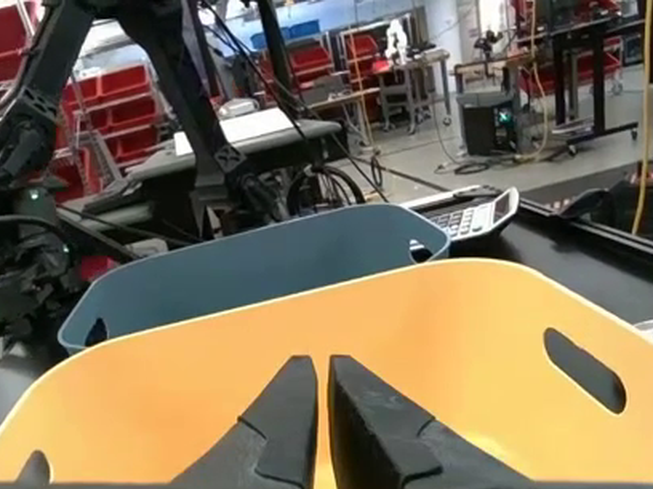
Which side would I find the yellow bin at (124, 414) on relative to my fingers, left or right? Tell me briefly.
Answer:
From what I can see, left.
Would moving the gripper 100 mm in its pointing direction leave it still before the yellow bin? Answer yes or no.
Answer:
yes
vertical offset of the yellow bin from the tool axis in the tool frame? Use mm. Answer in a sentence.
Answer:
That's 120 mm down, gripper frame.
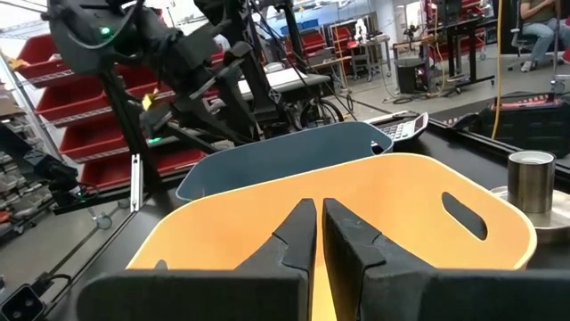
Which side would I find the yellow bin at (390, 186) on relative to my fingers, left or right? Tell me briefly.
Answer:
From what I can see, right.
Would moving the gripper 400 mm in its pointing direction leave it still before the yellow bin? Answer yes or no.
Answer:
no
